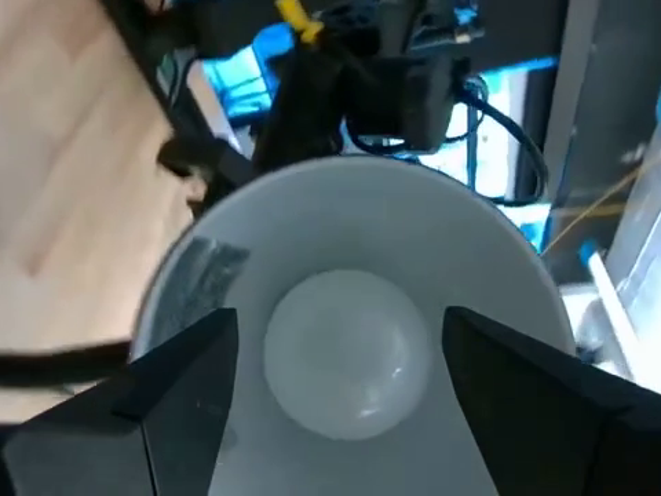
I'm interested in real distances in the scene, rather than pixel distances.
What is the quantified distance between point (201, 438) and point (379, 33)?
0.32m

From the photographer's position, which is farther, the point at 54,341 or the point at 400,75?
the point at 54,341

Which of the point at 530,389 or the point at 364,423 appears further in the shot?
the point at 364,423

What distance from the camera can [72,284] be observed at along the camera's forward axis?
17.08 inches

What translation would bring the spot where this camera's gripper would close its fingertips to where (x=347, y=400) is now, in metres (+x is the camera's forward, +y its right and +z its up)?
(0.060, 0.003, -0.039)

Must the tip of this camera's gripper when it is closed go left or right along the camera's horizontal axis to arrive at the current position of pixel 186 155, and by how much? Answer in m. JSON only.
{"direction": "left", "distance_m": 0.083}

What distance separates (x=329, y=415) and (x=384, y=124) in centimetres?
19.8

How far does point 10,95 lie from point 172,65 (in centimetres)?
26.9

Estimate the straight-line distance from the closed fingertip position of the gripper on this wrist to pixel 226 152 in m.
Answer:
0.16

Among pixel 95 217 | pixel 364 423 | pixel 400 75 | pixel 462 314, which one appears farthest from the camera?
pixel 95 217

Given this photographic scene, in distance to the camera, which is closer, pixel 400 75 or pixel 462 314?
pixel 462 314

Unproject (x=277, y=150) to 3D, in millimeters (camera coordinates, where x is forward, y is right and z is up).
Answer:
(300, -36, 65)

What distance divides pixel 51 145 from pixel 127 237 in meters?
0.14

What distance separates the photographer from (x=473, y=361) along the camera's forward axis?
92 mm

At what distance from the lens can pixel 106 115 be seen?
0.52 metres

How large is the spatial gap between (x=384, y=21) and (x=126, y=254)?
0.39m

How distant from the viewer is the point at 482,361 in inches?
3.48

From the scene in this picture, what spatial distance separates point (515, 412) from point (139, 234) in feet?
1.81

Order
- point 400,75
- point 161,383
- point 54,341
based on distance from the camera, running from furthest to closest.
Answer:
point 54,341 > point 400,75 > point 161,383

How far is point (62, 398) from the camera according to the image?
1.329ft

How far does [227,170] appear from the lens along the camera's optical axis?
24.0 cm

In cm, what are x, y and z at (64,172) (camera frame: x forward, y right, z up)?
(44.0, -27.4, 7.7)

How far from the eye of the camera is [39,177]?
0.41 meters

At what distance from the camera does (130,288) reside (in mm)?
524

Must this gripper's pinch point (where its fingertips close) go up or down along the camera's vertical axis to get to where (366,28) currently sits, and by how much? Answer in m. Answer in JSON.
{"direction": "up", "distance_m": 0.176}

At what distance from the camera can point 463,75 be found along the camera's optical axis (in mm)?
313

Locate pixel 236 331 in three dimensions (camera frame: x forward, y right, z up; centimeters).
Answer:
(10.2, -2.2, -1.9)
